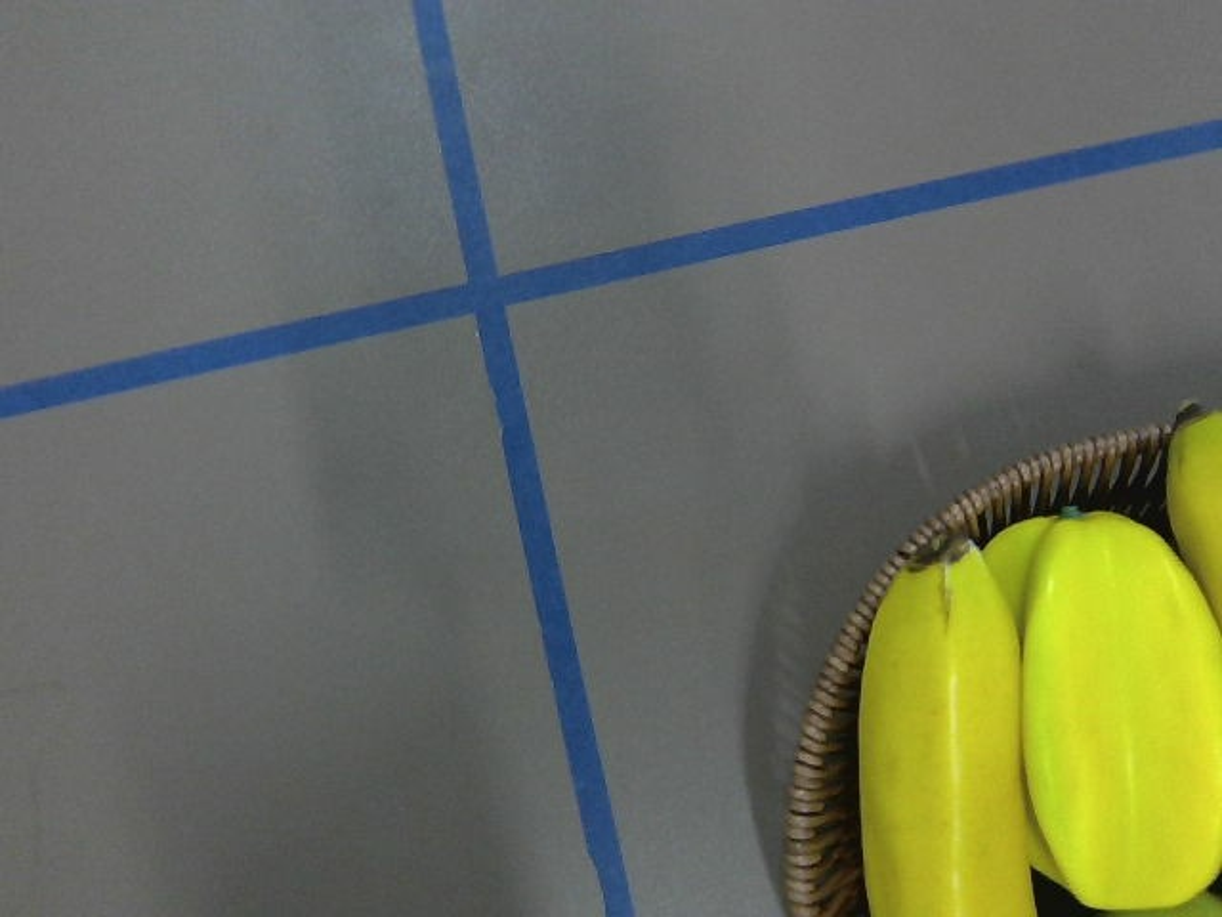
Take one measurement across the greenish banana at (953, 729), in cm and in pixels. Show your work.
True span ~ 4.0 cm
Endpoints: (860, 735), (1018, 726)
Span in pixels = sqrt((1018 - 860)**2 + (735 - 726)**2) = 158 px
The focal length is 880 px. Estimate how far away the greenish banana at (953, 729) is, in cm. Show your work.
Depth = focal length * true span / span in pixels = 880 * 4.0 / 158 = 22.3 cm
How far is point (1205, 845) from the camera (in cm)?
21.8
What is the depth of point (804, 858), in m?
0.241
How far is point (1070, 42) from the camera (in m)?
0.306
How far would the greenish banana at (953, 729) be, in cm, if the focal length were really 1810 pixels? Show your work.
Depth = focal length * true span / span in pixels = 1810 * 4.0 / 158 = 45.8 cm
